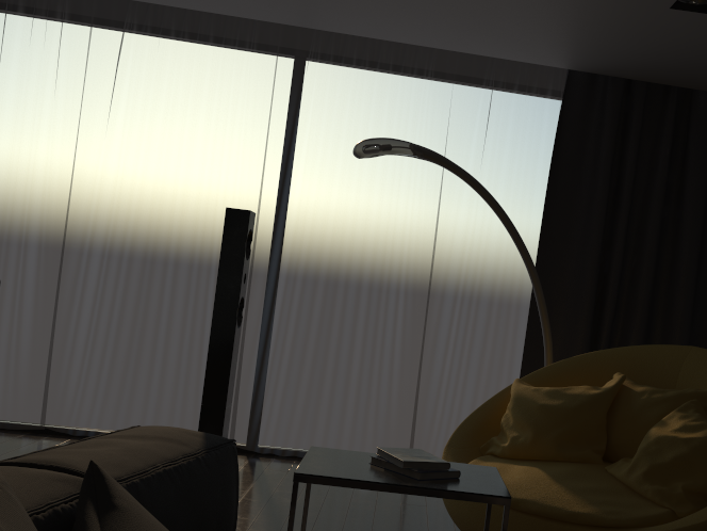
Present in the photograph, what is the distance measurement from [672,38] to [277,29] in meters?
2.44

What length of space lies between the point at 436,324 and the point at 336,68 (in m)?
1.70

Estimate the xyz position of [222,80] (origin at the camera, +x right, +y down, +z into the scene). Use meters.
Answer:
(-0.78, -1.11, 5.79)

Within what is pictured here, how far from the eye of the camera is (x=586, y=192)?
18.2 ft

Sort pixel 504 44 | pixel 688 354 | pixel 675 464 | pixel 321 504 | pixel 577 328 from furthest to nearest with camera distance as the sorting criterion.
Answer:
pixel 577 328 > pixel 504 44 > pixel 321 504 > pixel 688 354 > pixel 675 464

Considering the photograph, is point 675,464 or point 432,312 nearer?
point 675,464

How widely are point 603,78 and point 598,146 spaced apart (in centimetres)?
42

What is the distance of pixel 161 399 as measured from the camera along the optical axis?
573cm

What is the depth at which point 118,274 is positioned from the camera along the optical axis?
19.1 ft

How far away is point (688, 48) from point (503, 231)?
166 centimetres

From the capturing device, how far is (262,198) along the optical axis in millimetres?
5808

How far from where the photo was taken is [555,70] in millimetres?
5873

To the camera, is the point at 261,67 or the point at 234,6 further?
the point at 261,67

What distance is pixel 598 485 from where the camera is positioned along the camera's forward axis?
3.54 m

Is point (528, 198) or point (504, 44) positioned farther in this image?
point (528, 198)

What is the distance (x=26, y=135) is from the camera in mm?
5767

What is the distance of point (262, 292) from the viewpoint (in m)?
5.83

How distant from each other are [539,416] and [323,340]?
6.79ft

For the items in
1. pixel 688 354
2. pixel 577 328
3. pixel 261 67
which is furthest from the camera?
pixel 261 67

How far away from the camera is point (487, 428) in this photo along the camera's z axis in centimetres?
430

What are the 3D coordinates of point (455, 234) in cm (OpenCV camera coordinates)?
(64, -20, 589)

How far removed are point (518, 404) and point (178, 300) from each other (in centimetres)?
245

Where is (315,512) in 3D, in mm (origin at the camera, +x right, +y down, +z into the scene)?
(-179, 1175, 4486)
